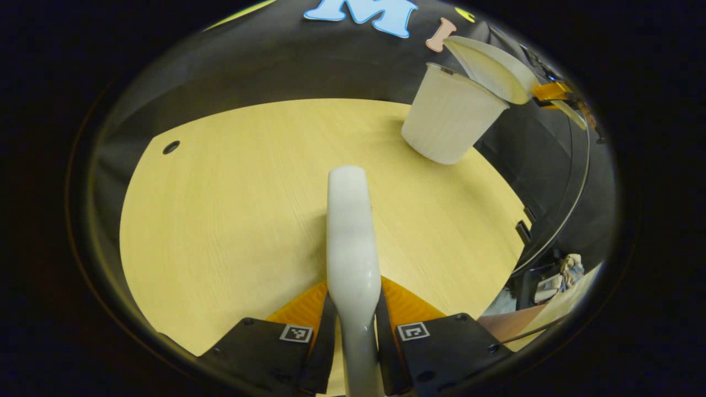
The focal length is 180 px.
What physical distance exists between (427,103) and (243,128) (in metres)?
0.47

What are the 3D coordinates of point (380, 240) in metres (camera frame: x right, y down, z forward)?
(0.036, 0.066, 0.264)

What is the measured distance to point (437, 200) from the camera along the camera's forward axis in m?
0.35

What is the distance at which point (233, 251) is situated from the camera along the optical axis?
0.19 m

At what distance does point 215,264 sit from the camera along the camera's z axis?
0.17 metres

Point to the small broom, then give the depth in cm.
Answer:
(350, 231), 13.1 cm

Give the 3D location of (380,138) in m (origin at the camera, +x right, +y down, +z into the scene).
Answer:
(0.063, -0.195, 0.455)

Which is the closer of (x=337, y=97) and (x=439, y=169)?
(x=439, y=169)

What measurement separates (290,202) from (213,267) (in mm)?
166

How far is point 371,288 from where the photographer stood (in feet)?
0.36

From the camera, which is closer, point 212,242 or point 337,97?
point 212,242

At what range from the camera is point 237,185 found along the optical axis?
0.25 meters

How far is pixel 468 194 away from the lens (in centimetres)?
41.0

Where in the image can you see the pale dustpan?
(488, 69)

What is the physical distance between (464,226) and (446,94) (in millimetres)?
342

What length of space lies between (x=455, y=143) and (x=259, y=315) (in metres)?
0.56

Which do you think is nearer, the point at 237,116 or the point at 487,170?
the point at 237,116

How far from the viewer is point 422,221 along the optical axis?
0.31 m

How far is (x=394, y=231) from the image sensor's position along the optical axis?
0.28m
